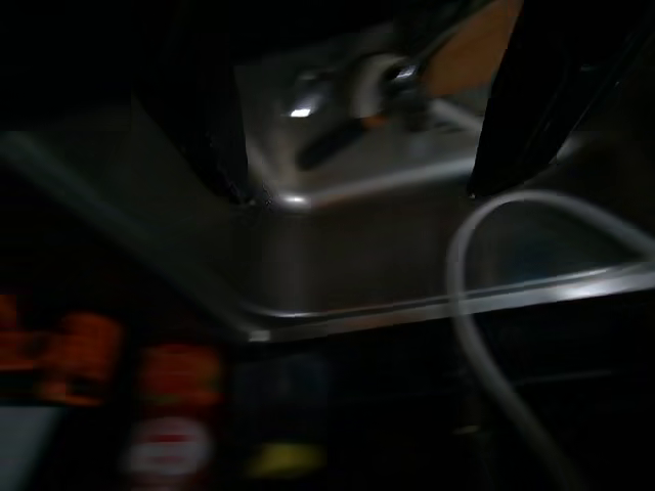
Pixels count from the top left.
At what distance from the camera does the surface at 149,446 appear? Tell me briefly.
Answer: I'd estimate 16.5 inches.
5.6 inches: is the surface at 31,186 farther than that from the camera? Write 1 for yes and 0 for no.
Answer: 1
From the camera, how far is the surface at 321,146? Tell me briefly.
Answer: 20.3 inches or so.
